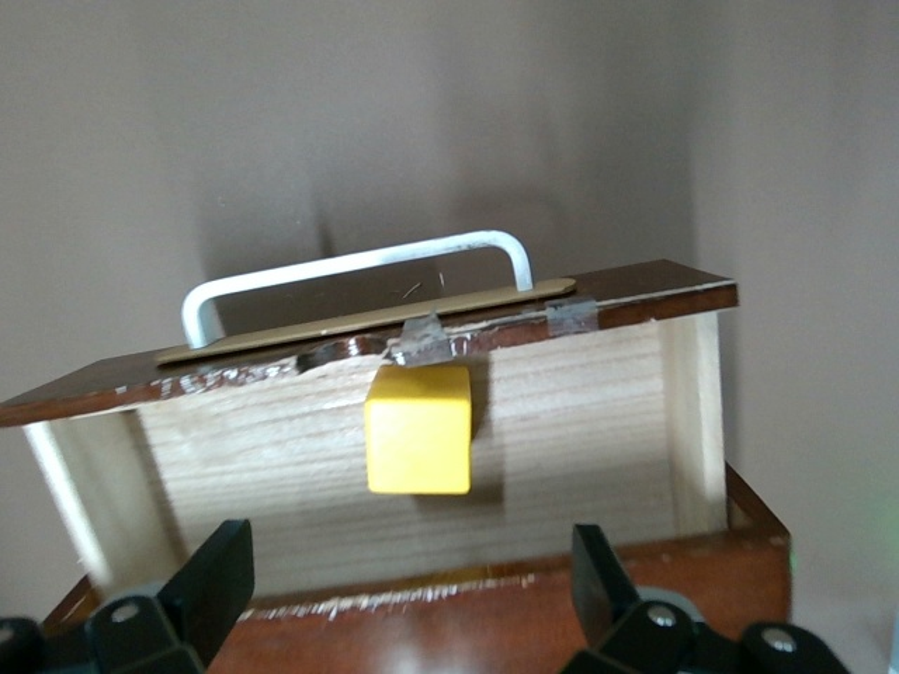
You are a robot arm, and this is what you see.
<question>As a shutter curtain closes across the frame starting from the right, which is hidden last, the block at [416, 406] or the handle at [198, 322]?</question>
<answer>the handle</answer>
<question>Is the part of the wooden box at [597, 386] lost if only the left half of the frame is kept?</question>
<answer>yes</answer>
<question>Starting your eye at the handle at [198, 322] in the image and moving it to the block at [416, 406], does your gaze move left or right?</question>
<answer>right</answer>
